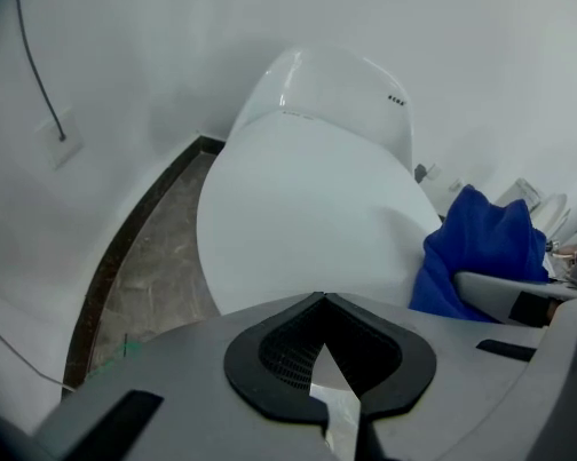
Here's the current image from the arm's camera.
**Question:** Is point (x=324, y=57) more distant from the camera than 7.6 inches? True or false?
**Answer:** true

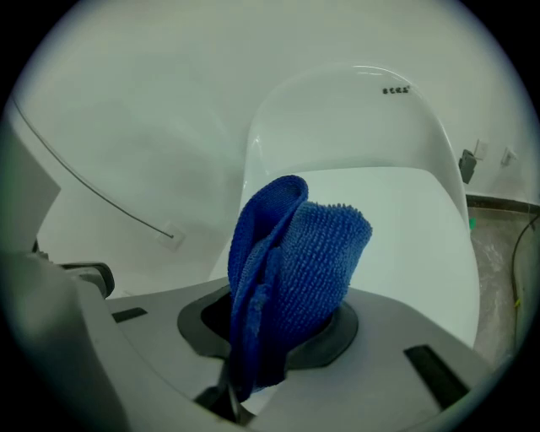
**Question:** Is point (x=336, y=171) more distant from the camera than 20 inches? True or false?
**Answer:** false

